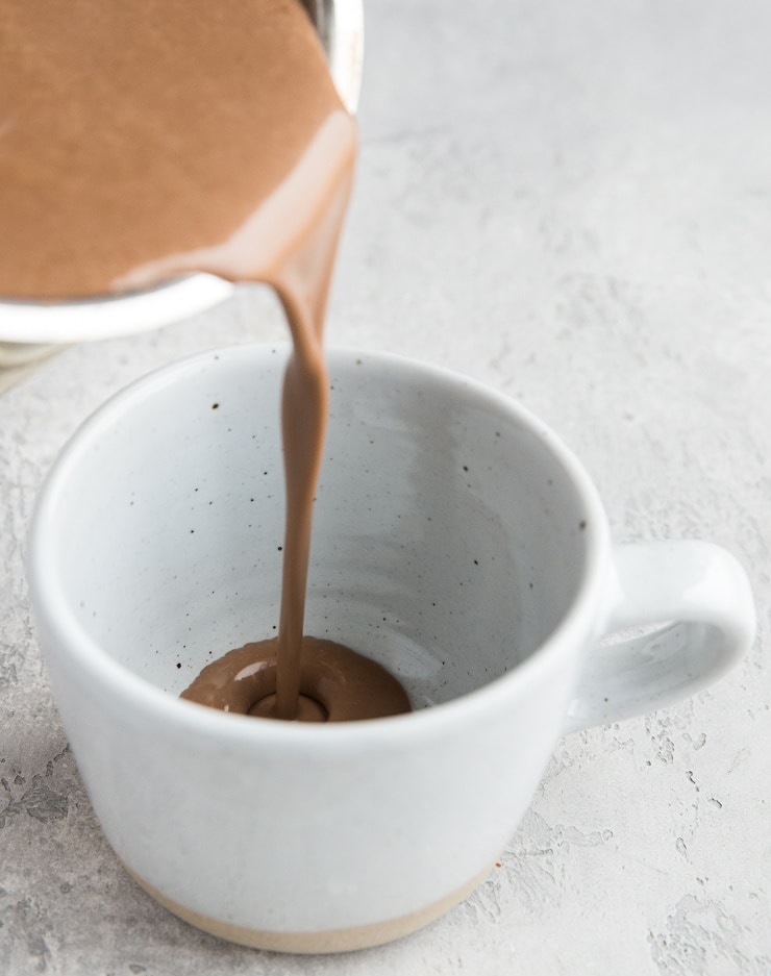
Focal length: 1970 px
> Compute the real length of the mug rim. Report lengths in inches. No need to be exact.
4
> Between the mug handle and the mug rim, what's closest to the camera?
mug rim
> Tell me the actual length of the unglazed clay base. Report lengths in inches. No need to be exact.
2
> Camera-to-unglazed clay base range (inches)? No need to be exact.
13
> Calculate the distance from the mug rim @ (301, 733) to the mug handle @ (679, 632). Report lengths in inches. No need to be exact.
3
